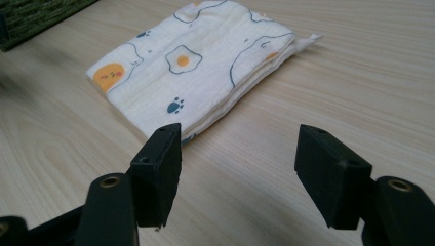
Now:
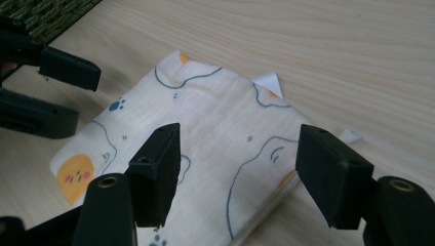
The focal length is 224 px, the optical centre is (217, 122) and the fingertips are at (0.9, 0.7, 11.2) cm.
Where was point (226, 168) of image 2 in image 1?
[228, 57]
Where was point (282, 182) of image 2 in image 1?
[270, 57]
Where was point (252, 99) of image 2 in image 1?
[248, 19]
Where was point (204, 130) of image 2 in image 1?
[213, 39]
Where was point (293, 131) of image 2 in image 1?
[276, 32]
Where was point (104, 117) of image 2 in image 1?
[133, 40]
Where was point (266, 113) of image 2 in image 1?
[257, 25]
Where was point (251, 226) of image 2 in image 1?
[249, 81]
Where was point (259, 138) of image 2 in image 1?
[252, 38]
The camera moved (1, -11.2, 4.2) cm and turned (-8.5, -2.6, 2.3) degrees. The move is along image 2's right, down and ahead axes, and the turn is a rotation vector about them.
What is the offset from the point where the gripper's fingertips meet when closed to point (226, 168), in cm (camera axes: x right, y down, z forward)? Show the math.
Match in image 1: (228, 57)
Lens distortion: small
Without the rotation = (228, 57) rotated by (8.5, 2.6, -2.3) degrees = (236, 18)
Parallax in y = 18 - 168 = -150 px
Pixels from centre = 18 - 122 = -104 px
Depth = (focal length × move down - pixels from centre × move ahead) / parallax = (224 × (-11.2) - (-104) × 4.2) / (-150) = (-2508.8 - (-436.8)) / (-150) = -2072 / (-150) = 13.8 cm
Right of the camera = (x - centre x) × depth / focal length = (226 - 217) × 13.8 / 224 = 0.6 cm
Down from the camera = (y - centre y) × depth / focal length = (168 - 122) × 13.8 / 224 = 2.8 cm
Offset = (right, down, depth) - fingertips = (0.6, 2.8, 13.8) - (0.9, 0.7, 11.2) = (-0.3, 2.1, 2.6) cm
Is that point where the fingertips would close? no
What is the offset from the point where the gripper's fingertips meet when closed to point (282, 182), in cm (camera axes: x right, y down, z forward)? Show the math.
Match in image 1: (270, 57)
Lens distortion: small
Without the rotation = (270, 57) rotated by (8.5, 2.6, -2.3) degrees = (281, 16)
Parallax in y = 16 - 182 = -166 px
Pixels from centre = 16 - 122 = -106 px
Depth = (focal length × move down - pixels from centre × move ahead) / parallax = (224 × (-11.2) - (-106) × 4.2) / (-166) = (-2508.8 - (-445.2)) / (-166) = -2063.6 / (-166) = 12.4 cm
Right of the camera = (x - centre x) × depth / focal length = (282 - 217) × 12.4 / 224 = 3.6 cm
Down from the camera = (y - centre y) × depth / focal length = (182 - 122) × 12.4 / 224 = 3.3 cm
Offset = (right, down, depth) - fingertips = (3.6, 3.3, 12.4) - (0.9, 0.7, 11.2) = (2.7, 2.6, 1.2) cm
Is that point where the fingertips would close? no
